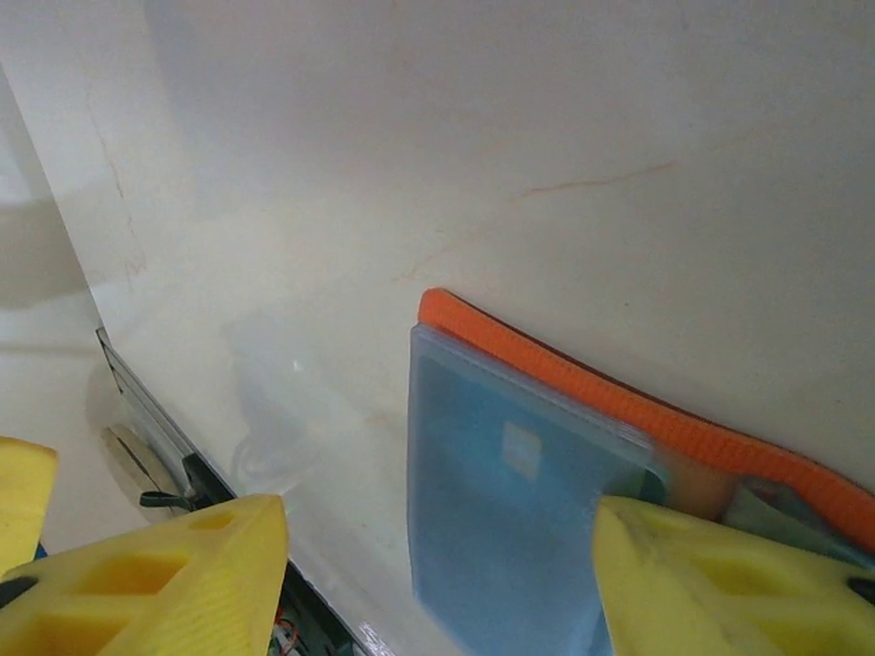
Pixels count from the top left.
Operator: hmm, the credit card near [513, 513]... left of my hand or right?
(A) left
(B) right
Robot: B
Operator: From this vantage point, how far off is the credit card near [513, 513]?
(A) 19.4 cm
(B) 32.4 cm
(C) 11.6 cm
Robot: C
